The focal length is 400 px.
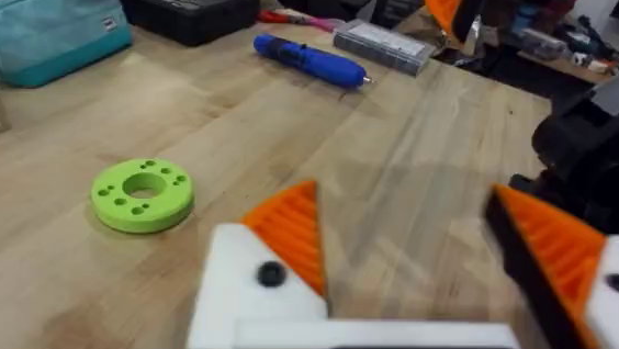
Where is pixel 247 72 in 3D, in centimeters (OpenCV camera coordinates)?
(-10.2, -16.6, 65.7)

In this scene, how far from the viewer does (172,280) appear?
32.0 centimetres

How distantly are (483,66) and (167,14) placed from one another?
1396 millimetres

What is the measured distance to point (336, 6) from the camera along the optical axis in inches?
62.50

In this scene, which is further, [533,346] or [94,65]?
[94,65]

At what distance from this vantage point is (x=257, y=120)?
0.54m

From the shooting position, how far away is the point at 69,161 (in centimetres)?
40.5

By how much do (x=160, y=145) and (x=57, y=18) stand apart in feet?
0.78

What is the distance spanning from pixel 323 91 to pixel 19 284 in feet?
1.60

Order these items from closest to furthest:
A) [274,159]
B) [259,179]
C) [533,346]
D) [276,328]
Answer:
[276,328], [533,346], [259,179], [274,159]

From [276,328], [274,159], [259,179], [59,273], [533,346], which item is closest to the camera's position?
[276,328]

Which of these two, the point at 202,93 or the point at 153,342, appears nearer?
the point at 153,342

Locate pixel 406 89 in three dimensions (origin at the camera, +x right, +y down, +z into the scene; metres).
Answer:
(0.178, -0.156, 0.738)

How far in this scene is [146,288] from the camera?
31.0 centimetres

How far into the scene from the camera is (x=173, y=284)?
317mm

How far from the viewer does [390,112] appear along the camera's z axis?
644 millimetres

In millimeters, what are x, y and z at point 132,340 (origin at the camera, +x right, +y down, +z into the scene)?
(-123, 116, 275)

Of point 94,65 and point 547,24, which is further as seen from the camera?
point 547,24

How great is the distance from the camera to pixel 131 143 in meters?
0.45

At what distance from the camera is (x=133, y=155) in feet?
1.43

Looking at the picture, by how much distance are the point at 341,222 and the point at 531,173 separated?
13.14 inches

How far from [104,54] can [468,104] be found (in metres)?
0.61

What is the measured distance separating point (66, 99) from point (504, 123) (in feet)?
2.21
